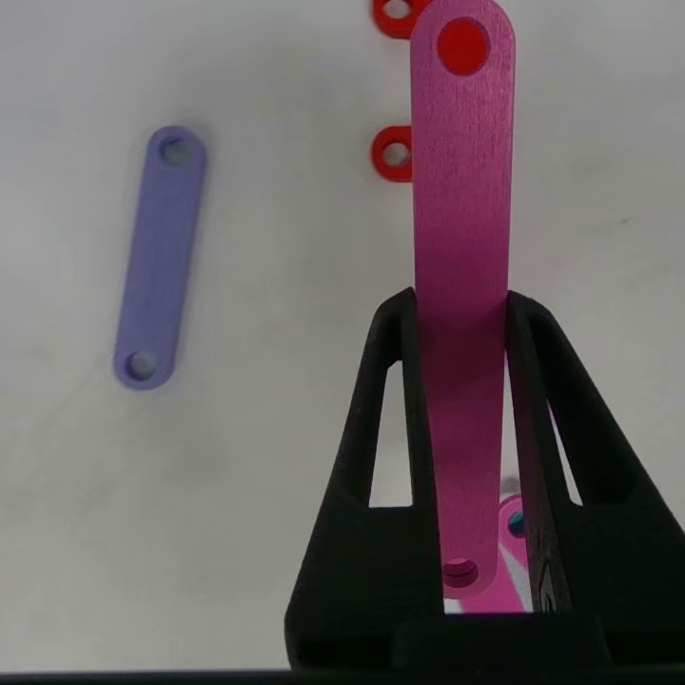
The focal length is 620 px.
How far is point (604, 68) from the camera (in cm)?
22.5
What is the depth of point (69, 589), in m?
0.205
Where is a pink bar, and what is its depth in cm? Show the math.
Pixel: (463, 237)
Edges: (416, 307), (505, 305)
Size in the image = sqrt((505 - 416)**2 + (307 - 305)**2) = 89 px
True size ~ 1.7 cm
Depth = focal length * true size / size in the image = 620 * 1.7 / 89 = 11.8 cm
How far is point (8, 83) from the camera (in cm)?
20.5
